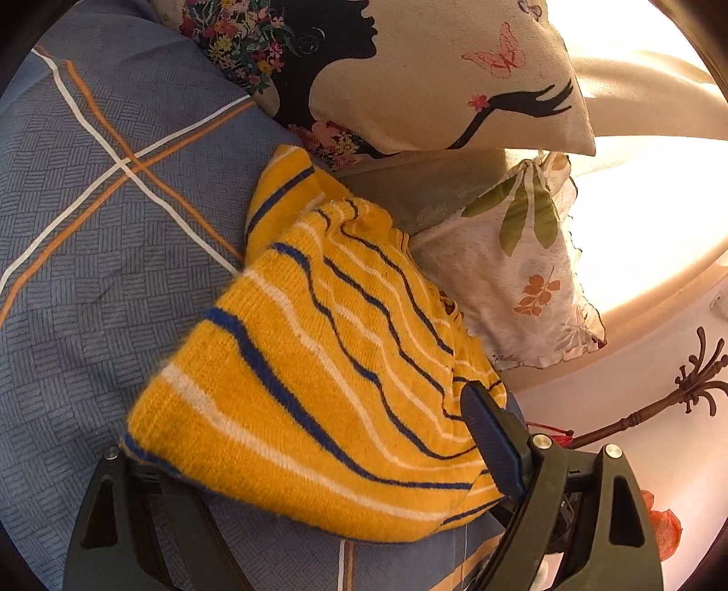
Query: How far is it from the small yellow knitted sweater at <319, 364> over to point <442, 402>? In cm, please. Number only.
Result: 13.0
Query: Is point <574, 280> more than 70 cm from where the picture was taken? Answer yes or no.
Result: no
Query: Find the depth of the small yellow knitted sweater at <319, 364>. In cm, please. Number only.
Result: 11.0
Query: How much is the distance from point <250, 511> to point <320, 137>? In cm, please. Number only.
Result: 26.2
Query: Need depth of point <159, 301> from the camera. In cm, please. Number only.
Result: 9.1
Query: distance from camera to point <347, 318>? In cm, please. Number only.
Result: 13.9
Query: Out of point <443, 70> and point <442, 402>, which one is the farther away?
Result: point <442, 402>
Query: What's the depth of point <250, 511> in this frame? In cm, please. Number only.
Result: 8.7
